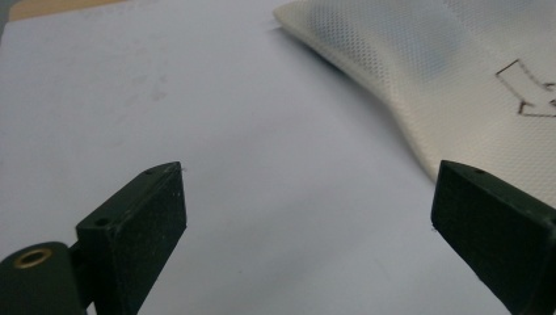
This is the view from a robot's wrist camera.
If I'm looking through this camera, how far away is point x=512, y=151?
0.205 meters
From where the camera is, is point x=104, y=103 the more distant one compared to point x=30, y=163? Reply YES or NO.
YES
How far is point x=7, y=179 from where the picture was taken?
0.191 meters
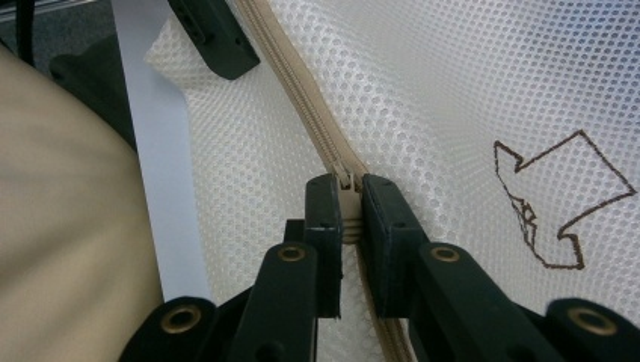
If I'm looking through this camera, how far away is point x=160, y=65?
0.165 meters
From where the camera is, is point x=257, y=190 the more distant one compared to point x=94, y=249? Reply YES or NO.
NO
How far is point x=405, y=82 from where the picture was taken?
0.120 meters
